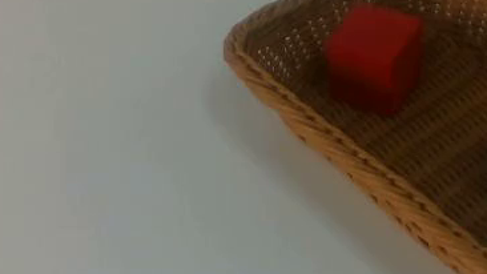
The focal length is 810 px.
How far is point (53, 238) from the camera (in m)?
0.517
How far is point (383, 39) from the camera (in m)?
0.532
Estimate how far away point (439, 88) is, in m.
0.575
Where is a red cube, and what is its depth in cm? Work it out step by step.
Pixel: (374, 51)
Opposite edges: (359, 108), (386, 8)
Size in pixels = √((386 − 359)² + (108 − 8)²) = 104 px
Real size ≈ 6.9 cm
Depth = focal length × real size ÷ size in pixels = 810 × 6.9 ÷ 104 = 53.7 cm
